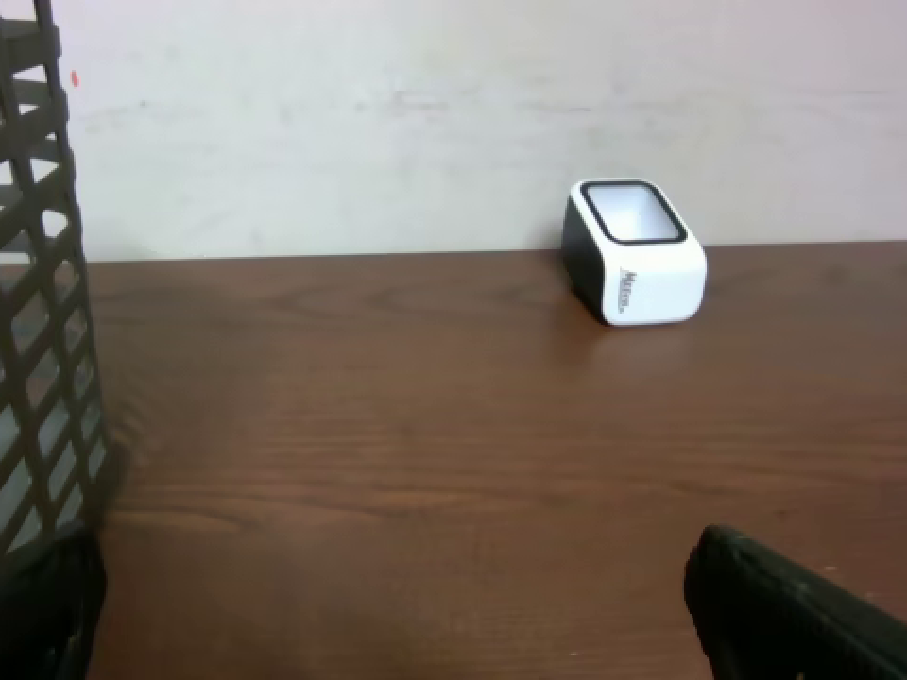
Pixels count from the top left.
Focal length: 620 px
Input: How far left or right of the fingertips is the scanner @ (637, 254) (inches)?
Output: 7.5 to the right
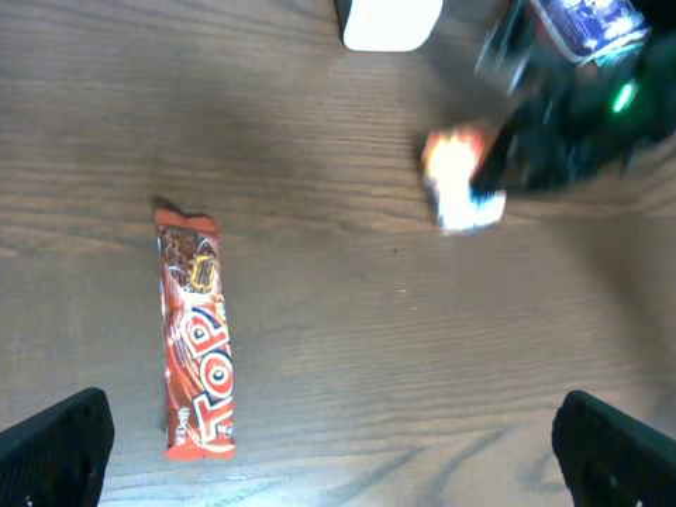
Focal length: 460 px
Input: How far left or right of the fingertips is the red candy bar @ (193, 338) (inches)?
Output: 3.8 to the left
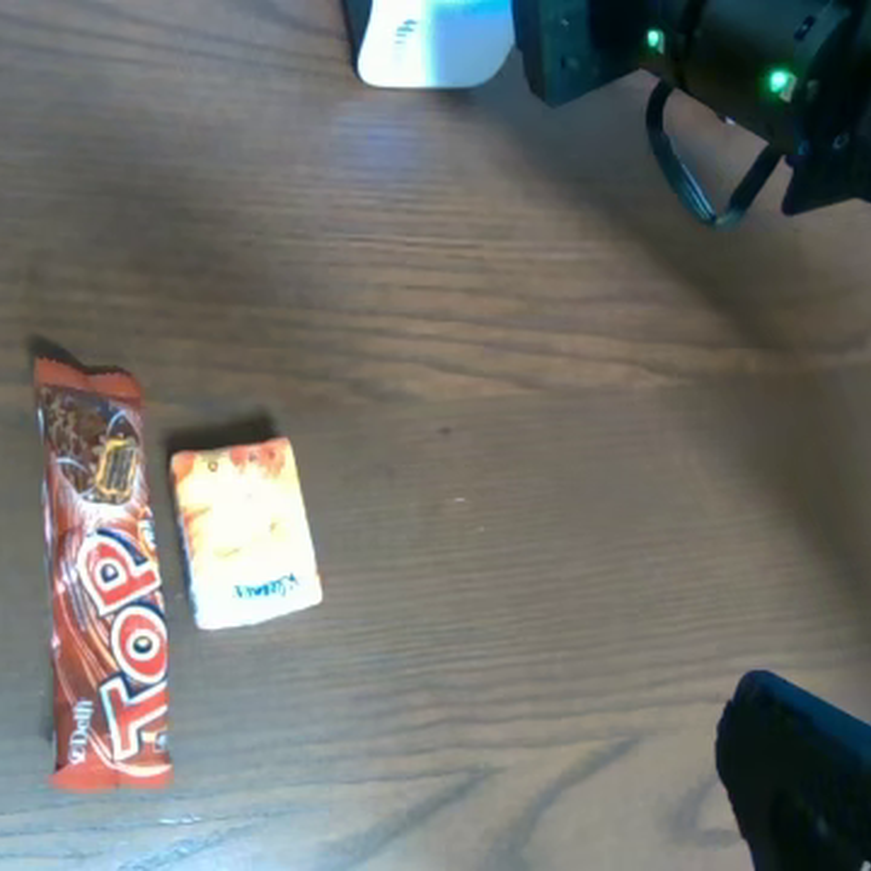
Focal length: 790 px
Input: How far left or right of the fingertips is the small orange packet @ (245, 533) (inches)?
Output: 1.5 to the left
